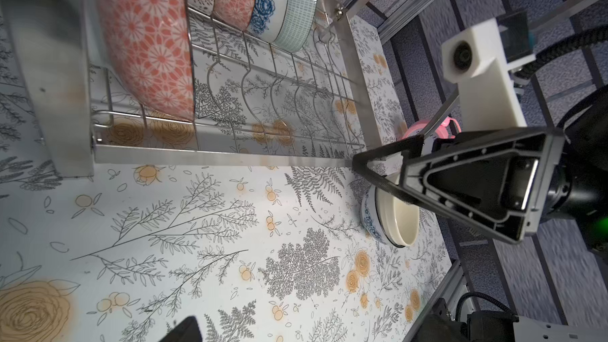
required lateral move for the pink patterned bowl at (144, 24): left
the pink patterned bowl at (144, 24) approach-axis distance ahead of gripper: 3.5 inches
wrist-cam vertical offset from the gripper axis to the pink patterned bowl at (144, 24): up 4.4 inches
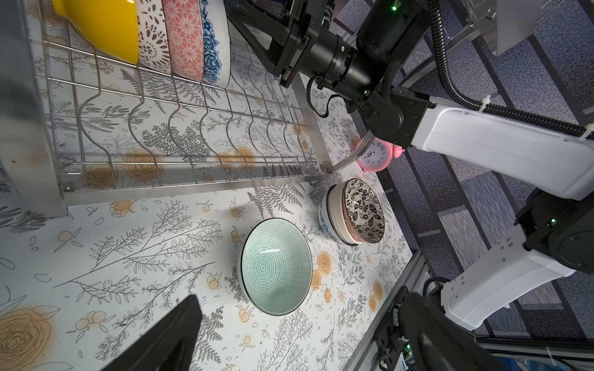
required lateral move for the rack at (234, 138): left
the rack approach-axis distance ahead of gripper: 11.7 inches
wrist-cam vertical offset from the gripper axis to the yellow bowl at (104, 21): up 5.1 inches
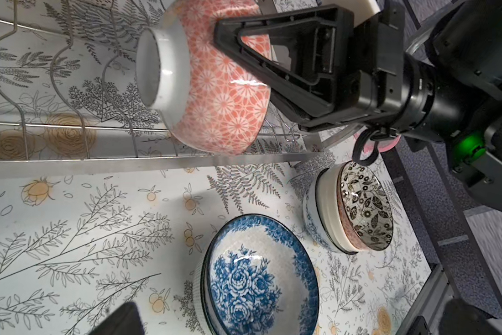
required lateral move for the blue-and-white bowl at (258, 273): left
the dish rack at (54, 114) approach-axis distance ahead of gripper: 7.6 inches
